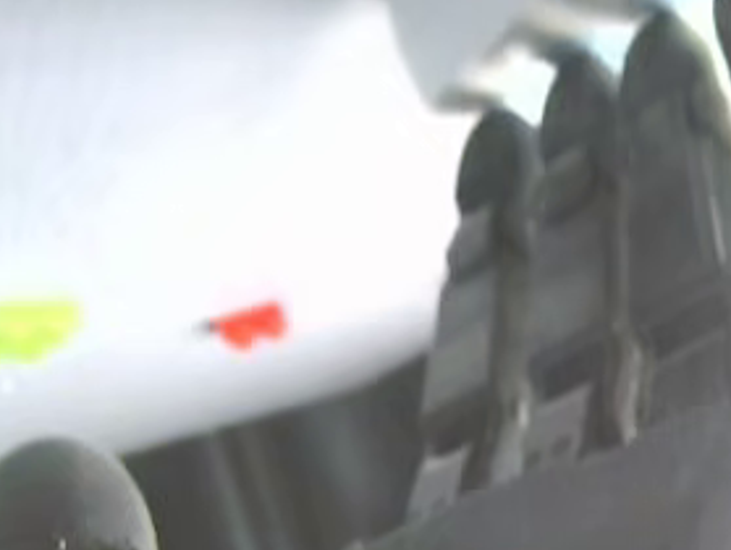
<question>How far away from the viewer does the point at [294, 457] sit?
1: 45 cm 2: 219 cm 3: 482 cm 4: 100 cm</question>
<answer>4</answer>
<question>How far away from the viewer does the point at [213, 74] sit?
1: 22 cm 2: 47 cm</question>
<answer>1</answer>
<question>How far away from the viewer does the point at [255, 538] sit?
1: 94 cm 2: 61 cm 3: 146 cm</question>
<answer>1</answer>
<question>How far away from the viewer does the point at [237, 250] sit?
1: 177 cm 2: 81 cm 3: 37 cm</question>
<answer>3</answer>
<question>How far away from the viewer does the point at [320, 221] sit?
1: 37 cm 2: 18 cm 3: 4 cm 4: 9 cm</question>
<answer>1</answer>
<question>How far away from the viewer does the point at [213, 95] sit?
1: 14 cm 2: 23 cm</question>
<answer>2</answer>
